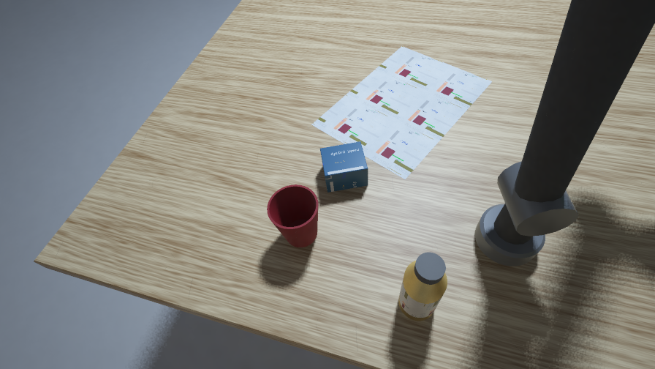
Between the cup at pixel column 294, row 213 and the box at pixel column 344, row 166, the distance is 10 cm.
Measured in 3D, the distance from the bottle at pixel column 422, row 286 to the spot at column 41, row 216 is 211 cm.
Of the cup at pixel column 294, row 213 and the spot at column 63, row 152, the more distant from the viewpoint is the spot at column 63, row 152.
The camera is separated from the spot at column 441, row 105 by 66 cm.
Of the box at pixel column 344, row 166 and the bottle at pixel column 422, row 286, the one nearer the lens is the bottle.
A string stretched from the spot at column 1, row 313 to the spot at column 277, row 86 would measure 169 cm.
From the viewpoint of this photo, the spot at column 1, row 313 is 151 cm away.
